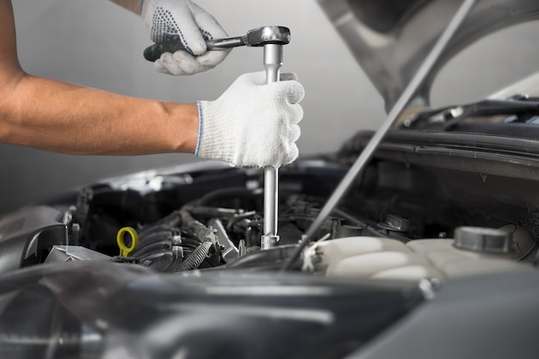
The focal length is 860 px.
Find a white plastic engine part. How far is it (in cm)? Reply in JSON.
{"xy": [402, 259], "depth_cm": 91.0}
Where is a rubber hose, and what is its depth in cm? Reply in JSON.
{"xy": [196, 256], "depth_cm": 111.1}
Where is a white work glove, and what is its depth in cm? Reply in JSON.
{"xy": [252, 122], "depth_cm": 109.6}
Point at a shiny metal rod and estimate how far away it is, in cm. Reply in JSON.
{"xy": [270, 171], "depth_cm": 111.8}
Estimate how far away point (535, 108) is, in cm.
139.3
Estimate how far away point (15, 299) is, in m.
0.90
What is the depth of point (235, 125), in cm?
110.3
